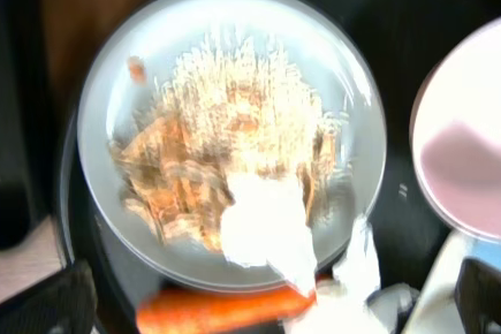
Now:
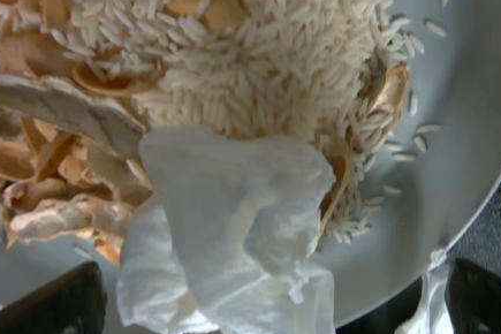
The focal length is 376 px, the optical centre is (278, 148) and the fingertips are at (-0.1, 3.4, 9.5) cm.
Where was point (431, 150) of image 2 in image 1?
[355, 170]
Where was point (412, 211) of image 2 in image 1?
[351, 199]
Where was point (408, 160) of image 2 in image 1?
[346, 175]
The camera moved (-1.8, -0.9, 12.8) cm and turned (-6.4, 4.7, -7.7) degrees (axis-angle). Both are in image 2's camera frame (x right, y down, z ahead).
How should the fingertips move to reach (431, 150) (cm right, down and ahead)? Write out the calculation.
Match in image 1: (355, 170)
Lens distortion: small
Without the rotation = (355, 170) rotated by (6.4, -4.7, 7.7) degrees = (323, 136)
Parallax in x = 323 - 431 = -108 px
Pixels from centre = 323 - 278 = 45 px
Depth = (focal length × move right - pixels from centre × move ahead) / parallax = (376 × (-1.8) - 45 × 12.8) / (-108) = (-676.8 - 576) / (-108) = -1252.8 / (-108) = 11.6 cm
Right of the camera = (x - centre x) × depth / focal length = (431 - 278) × 11.6 / 376 = 4.7 cm
Down from the camera = (y - centre y) × depth / focal length = (150 - 148) × 11.6 / 376 = 0.1 cm
Offset = (right, down, depth) - fingertips = (4.7, 0.1, 11.6) - (-0.1, 3.4, 9.5) = (4.8, -3.3, 2.1) cm
Between the fingers? no
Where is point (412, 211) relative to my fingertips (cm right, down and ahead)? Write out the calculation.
Match in image 1: (351, 199)
Lens distortion: small
Without the rotation = (351, 199) rotated by (6.4, -4.7, 7.7) degrees = (314, 163)
Parallax in x = 314 - 412 = -98 px
Pixels from centre = 314 - 278 = 36 px
Depth = (focal length × move right - pixels from centre × move ahead) / parallax = (376 × (-1.8) - 36 × 12.8) / (-98) = (-676.8 - 460.8) / (-98) = -1137.6 / (-98) = 11.6 cm
Right of the camera = (x - centre x) × depth / focal length = (412 - 278) × 11.6 / 376 = 4.1 cm
Down from the camera = (y - centre y) × depth / focal length = (211 - 148) × 11.6 / 376 = 1.9 cm
Offset = (right, down, depth) - fingertips = (4.1, 1.9, 11.6) - (-0.1, 3.4, 9.5) = (4.2, -1.5, 2.1) cm
Between the fingers? no
